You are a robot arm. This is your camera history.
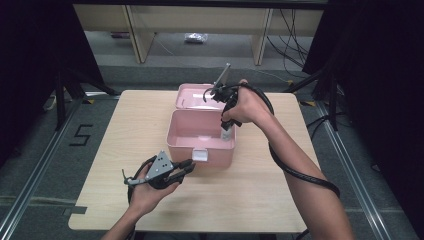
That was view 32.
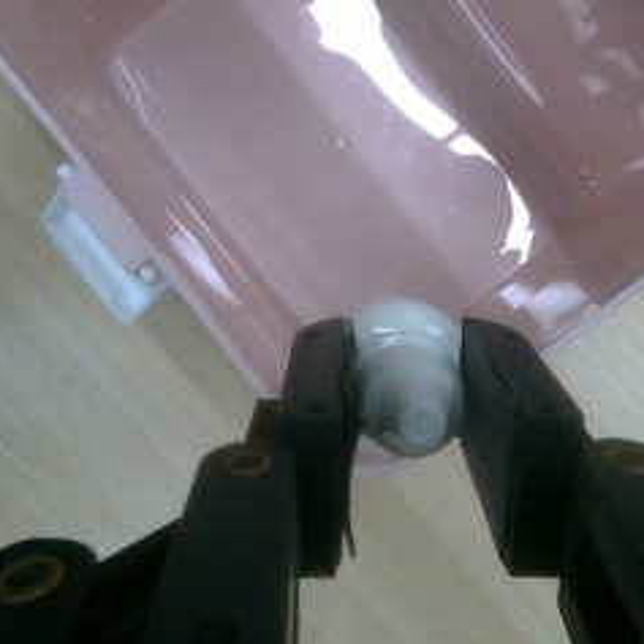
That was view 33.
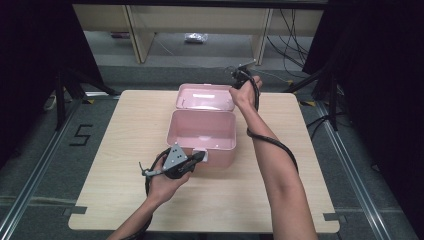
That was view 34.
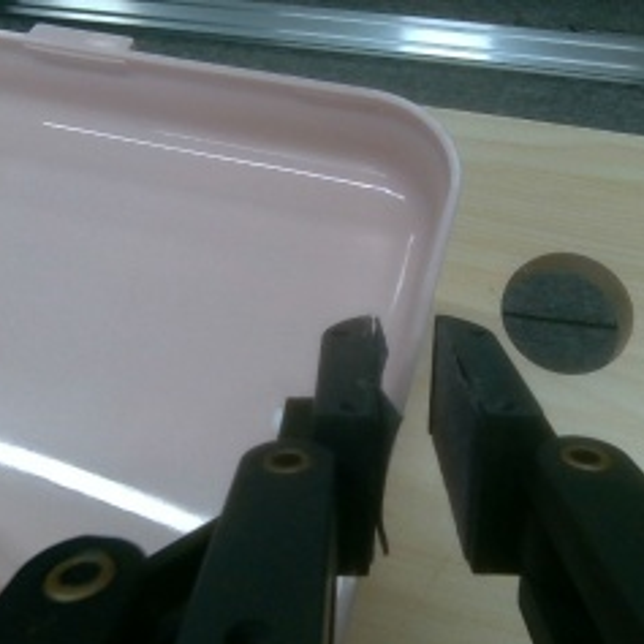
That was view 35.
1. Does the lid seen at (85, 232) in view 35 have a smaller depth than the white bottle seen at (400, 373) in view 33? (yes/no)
no
